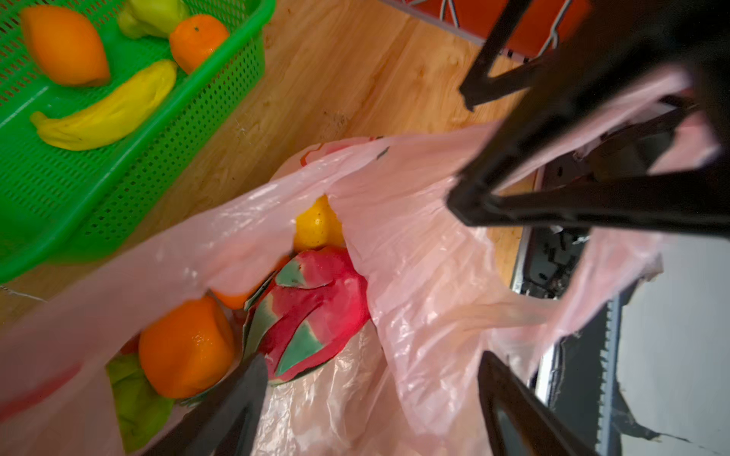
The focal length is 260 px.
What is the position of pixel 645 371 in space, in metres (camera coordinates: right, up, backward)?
(0.324, -0.166, -0.298)

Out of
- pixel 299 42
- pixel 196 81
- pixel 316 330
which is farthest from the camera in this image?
pixel 299 42

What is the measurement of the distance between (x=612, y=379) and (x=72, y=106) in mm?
715

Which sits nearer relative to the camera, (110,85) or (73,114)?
(73,114)

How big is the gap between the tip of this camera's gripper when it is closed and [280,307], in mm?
122

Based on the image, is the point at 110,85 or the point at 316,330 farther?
the point at 110,85

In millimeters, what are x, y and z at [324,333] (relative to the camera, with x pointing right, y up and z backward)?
(-34, -80, -195)

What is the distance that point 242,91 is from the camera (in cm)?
33.1

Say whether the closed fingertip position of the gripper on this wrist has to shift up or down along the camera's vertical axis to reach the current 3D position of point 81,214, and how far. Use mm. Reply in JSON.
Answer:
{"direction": "up", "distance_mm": 55}

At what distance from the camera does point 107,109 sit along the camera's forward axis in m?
0.291

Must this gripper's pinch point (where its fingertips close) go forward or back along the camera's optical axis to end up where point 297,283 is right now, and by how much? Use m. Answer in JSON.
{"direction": "forward", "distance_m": 0.104}

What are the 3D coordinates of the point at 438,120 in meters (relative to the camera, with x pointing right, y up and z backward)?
(0.104, 0.140, -0.382)

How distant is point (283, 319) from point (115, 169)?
6.94 inches

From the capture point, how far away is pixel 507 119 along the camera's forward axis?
0.072 metres

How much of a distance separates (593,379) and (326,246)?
33.3cm

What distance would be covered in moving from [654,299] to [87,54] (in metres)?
0.746

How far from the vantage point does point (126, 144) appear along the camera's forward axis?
0.209m

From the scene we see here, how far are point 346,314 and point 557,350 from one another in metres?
0.262

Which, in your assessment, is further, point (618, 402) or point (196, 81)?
point (618, 402)

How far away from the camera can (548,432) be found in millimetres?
61

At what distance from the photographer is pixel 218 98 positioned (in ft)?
0.958

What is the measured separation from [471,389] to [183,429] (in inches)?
7.35

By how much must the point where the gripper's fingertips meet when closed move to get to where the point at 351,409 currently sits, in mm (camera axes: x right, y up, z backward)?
(-17, -118, -149)

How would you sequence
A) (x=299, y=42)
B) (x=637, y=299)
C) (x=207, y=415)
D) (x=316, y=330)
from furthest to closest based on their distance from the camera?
(x=299, y=42)
(x=637, y=299)
(x=316, y=330)
(x=207, y=415)

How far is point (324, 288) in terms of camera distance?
200mm

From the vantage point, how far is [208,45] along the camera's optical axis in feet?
0.988

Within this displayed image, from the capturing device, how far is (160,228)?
284mm
